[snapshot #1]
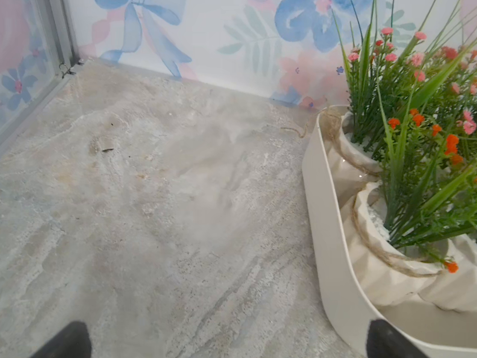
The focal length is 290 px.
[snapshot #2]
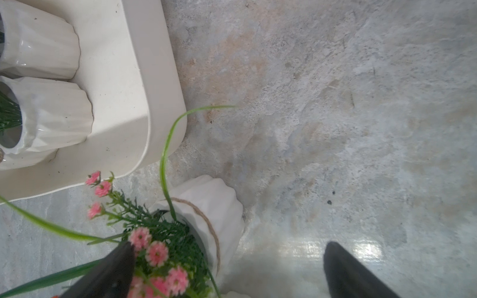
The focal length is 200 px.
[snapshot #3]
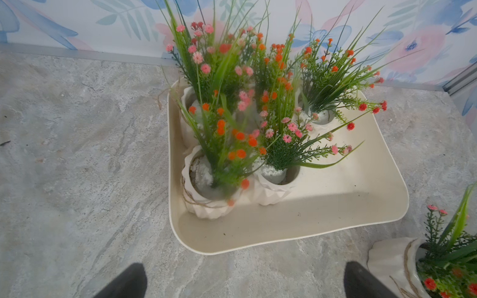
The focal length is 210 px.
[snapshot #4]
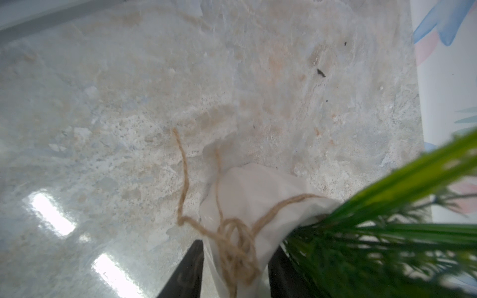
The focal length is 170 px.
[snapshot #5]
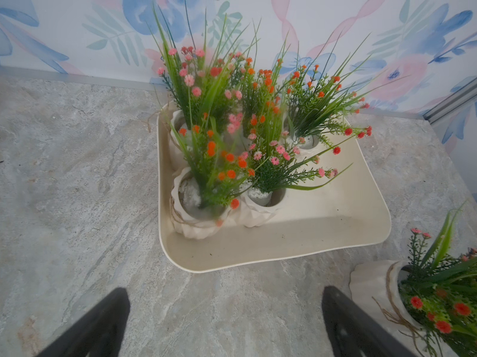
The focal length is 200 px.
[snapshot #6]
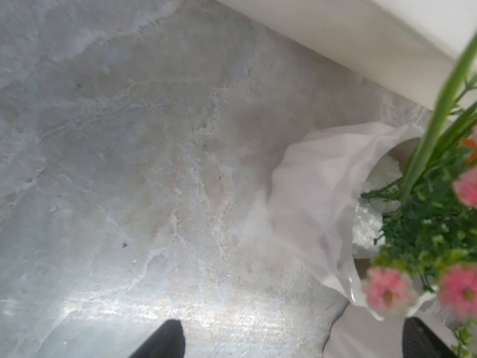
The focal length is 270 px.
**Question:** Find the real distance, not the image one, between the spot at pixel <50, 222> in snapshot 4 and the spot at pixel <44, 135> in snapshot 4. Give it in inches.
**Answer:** 2.0 inches

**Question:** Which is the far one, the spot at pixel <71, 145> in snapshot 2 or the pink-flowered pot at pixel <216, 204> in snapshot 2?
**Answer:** The spot at pixel <71, 145> in snapshot 2

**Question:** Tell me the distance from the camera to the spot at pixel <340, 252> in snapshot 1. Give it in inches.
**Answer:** 9.1 inches

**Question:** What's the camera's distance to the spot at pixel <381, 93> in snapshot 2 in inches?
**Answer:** 6.6 inches

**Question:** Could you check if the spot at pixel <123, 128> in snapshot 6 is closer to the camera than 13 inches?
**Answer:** Yes

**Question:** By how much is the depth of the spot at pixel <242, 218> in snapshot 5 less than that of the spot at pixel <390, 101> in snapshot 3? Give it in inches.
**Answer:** 8.1 inches

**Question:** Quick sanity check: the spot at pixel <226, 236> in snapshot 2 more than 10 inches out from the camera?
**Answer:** No

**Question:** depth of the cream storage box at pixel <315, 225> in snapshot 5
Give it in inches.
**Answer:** 15.1 inches

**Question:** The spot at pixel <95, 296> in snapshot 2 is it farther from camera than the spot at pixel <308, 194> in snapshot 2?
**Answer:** No

